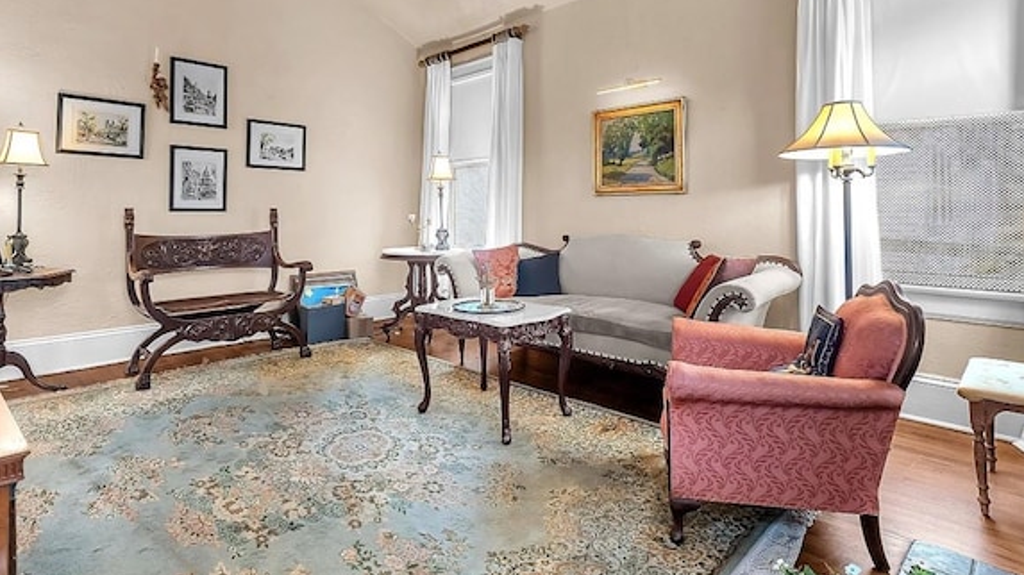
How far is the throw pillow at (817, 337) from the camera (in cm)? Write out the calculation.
Edge pixels: (832, 312), (811, 375)
Actual size ≈ 23.7 cm
Apparent size = √((832 − 811)² + (375 − 312)²) = 66 px
Focal length ≈ 540 px
Depth = focal length × actual size / apparent size = 540 × 23.7 / 66 = 193.9 cm
